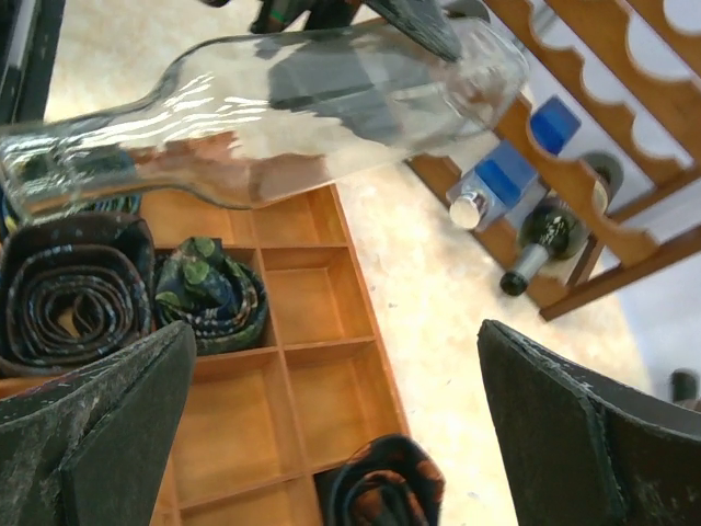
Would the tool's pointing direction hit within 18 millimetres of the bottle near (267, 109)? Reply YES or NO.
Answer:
NO
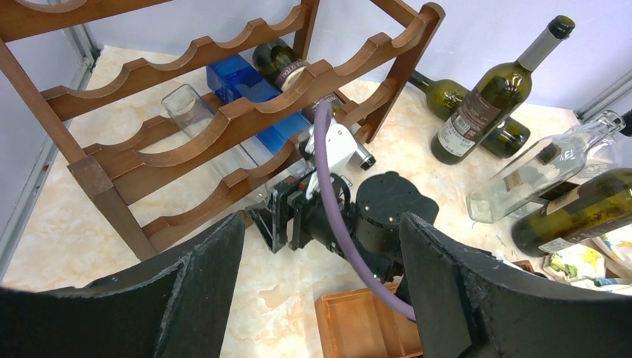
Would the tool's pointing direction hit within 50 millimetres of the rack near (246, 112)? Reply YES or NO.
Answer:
NO
